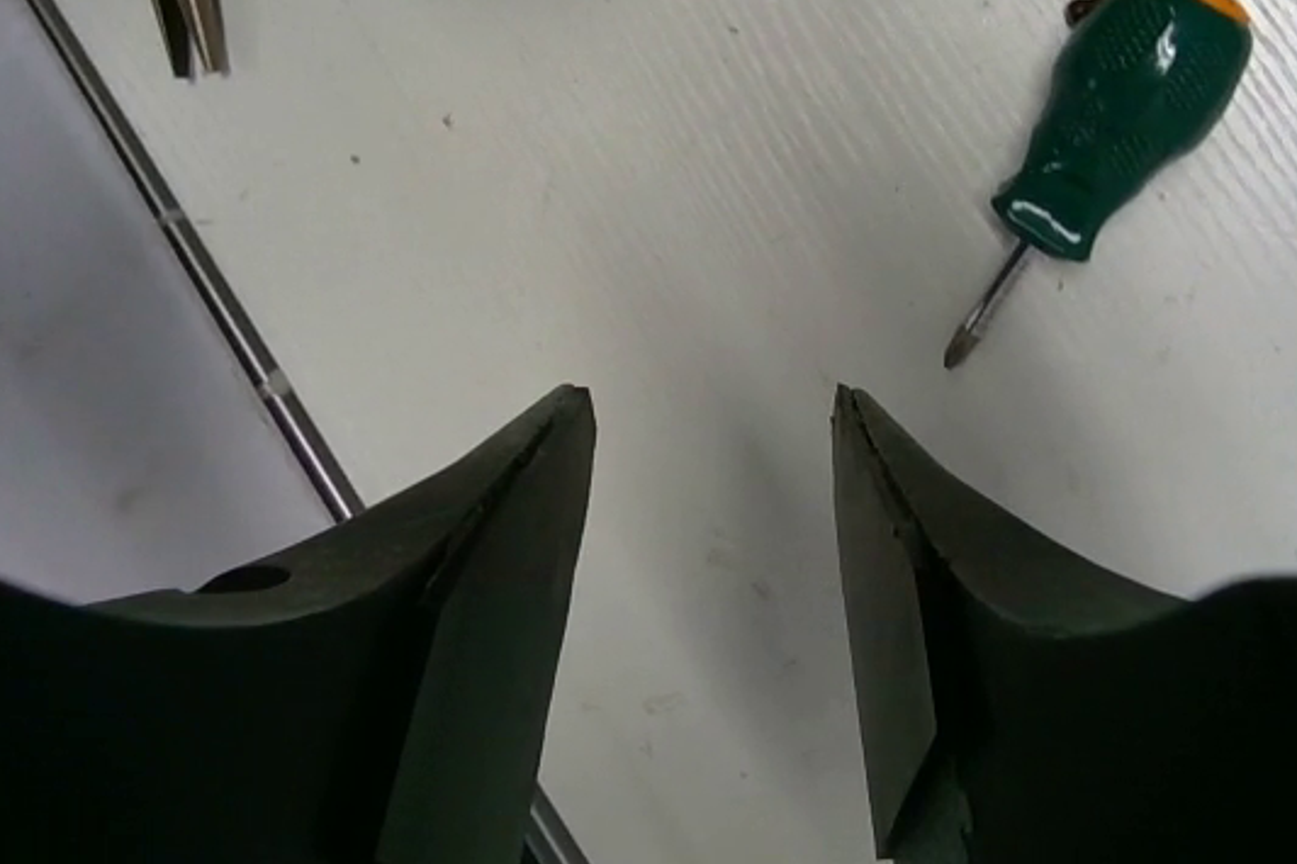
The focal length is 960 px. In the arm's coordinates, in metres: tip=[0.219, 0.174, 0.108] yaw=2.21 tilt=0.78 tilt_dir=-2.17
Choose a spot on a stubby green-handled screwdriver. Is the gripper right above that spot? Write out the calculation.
Stubby green-handled screwdriver: pixel (1147, 71)
Where the gripper would land: (844, 309)
Gap right in the image ≈ 0.065 m
Gap up in the image ≈ 0.055 m
Image right, in the arm's axes = (cos(yaw), sin(yaw)) = (cos(2.21), sin(2.21)) = (-0.597, 0.803)
Image up, in the arm's axes = (-sin(yaw), cos(yaw)) = (-0.803, -0.597)
Move = gap right × image right + gap up × image up = 0.065 × (-0.597, 0.803) + 0.055 × (-0.803, -0.597) = (-0.083, 0.019) m
Goal = tip + move = (0.219, 0.174) + (-0.083, 0.019) = (0.136, 0.193) m
Distance to move = √((-0.083)² + 0.019²) = 0.085 m
Lined up (within 0.02 m)? 0.085 ≥ 0.02, so no
